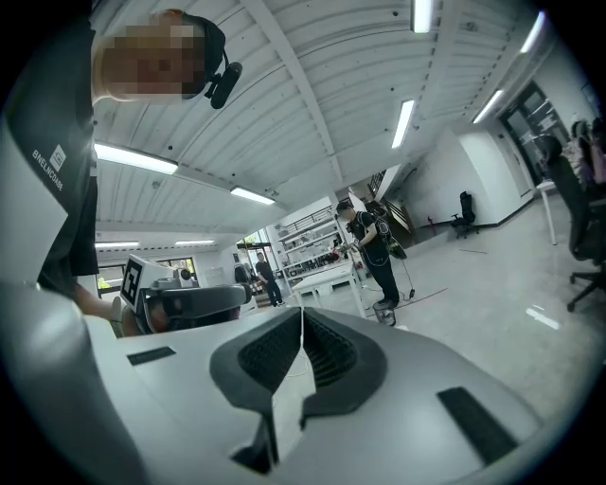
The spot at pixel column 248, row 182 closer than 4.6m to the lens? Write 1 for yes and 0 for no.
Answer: 1
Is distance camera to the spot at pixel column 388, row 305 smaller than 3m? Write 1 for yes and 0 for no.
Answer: 1
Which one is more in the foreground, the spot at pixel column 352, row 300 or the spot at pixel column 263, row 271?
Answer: Of the spot at pixel column 352, row 300 and the spot at pixel column 263, row 271, nearest the camera position is the spot at pixel column 352, row 300.
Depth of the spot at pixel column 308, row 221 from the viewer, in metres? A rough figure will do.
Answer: From where the picture was taken, the spot at pixel column 308, row 221 is about 5.1m away.
